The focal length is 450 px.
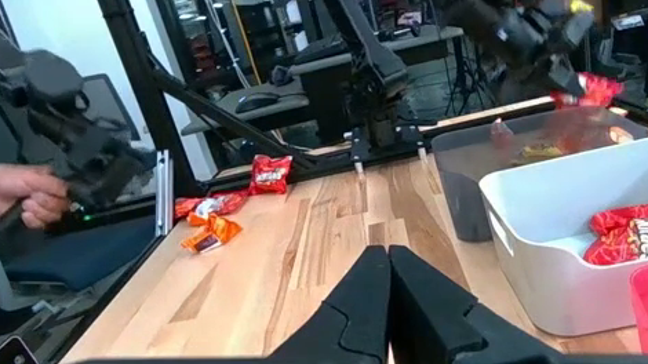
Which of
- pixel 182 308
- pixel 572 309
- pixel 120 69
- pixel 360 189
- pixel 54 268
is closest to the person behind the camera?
pixel 572 309

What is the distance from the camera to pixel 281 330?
1.331 ft

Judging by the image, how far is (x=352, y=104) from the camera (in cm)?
73.8

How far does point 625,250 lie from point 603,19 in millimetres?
2245

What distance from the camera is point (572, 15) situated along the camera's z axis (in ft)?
1.591

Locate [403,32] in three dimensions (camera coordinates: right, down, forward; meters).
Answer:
(0.217, -0.405, 1.211)

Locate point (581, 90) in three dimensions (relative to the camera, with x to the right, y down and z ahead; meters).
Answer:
(0.302, -0.108, 0.509)

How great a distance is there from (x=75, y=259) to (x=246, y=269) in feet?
4.245

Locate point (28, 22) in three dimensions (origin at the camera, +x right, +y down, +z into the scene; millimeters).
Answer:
(-1797, -969, 2829)

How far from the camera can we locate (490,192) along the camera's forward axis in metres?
0.394

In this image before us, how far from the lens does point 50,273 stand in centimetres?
153.5

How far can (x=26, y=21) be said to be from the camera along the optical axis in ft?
9.247

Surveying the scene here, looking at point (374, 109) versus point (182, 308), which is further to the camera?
point (374, 109)

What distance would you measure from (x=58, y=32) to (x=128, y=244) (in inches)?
80.37

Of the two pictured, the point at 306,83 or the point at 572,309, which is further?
the point at 306,83

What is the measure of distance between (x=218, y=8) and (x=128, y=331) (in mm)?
3400

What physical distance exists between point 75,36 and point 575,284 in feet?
11.368

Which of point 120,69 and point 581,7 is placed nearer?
point 581,7

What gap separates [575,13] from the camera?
19.12 inches

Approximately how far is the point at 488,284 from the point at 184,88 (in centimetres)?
57.4

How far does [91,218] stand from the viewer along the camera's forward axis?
2.785ft

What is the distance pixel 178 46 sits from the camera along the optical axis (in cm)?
365.5

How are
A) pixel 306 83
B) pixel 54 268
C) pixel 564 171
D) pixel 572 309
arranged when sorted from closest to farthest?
pixel 572 309 → pixel 564 171 → pixel 306 83 → pixel 54 268
